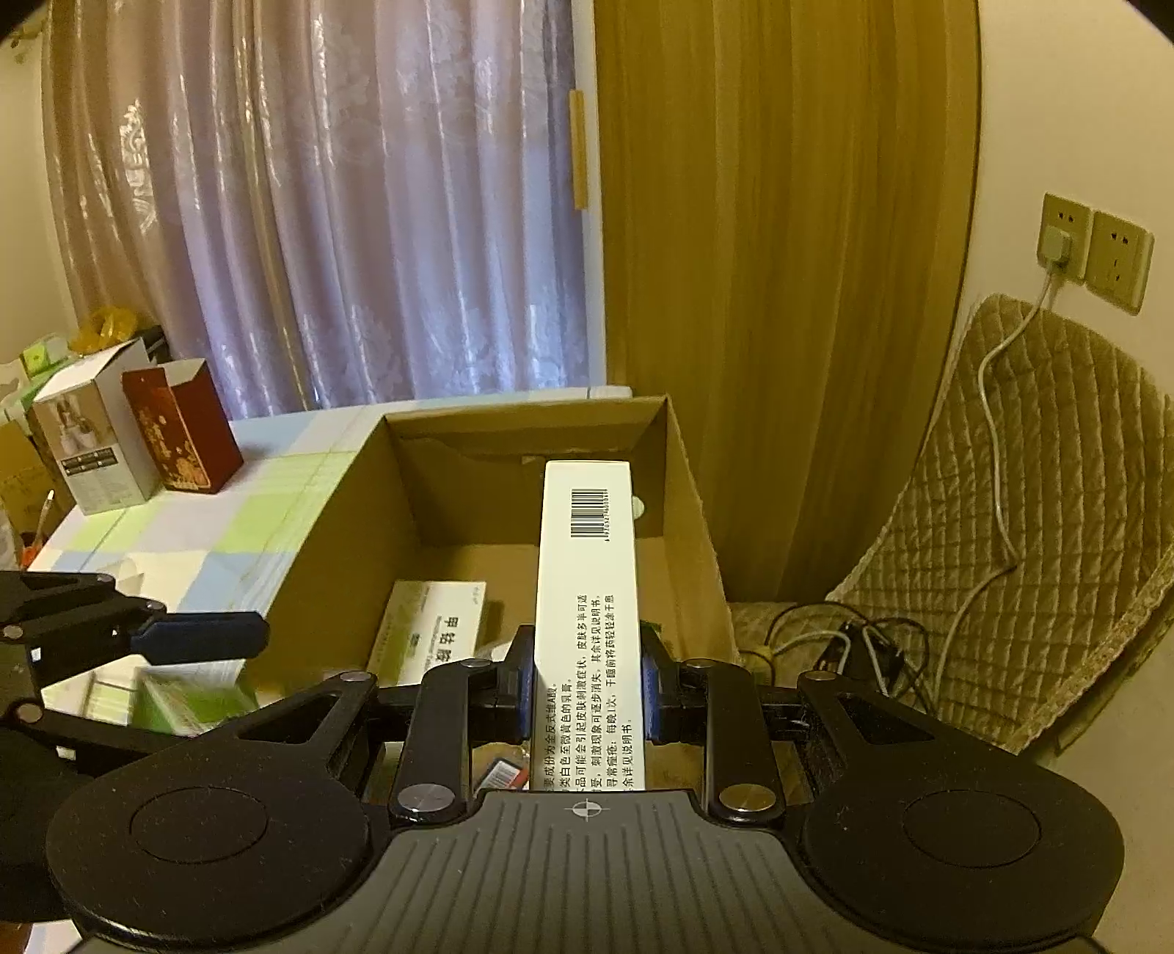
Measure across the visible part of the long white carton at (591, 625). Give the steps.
Real size ≈ 2.3 cm
Opposite edges: (535, 625), (639, 625)
Size in the image = 639 − 535 = 104 px
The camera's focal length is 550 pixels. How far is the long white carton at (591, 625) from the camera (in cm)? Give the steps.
Depth = focal length × real size ÷ size in the image = 550 × 2.3 ÷ 104 = 12.2 cm
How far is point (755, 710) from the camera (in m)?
0.079
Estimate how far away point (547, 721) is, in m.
0.108
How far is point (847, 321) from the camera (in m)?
0.628
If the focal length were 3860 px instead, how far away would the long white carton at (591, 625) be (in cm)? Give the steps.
Depth = focal length × real size ÷ size in the image = 3860 × 2.3 ÷ 104 = 85.4 cm
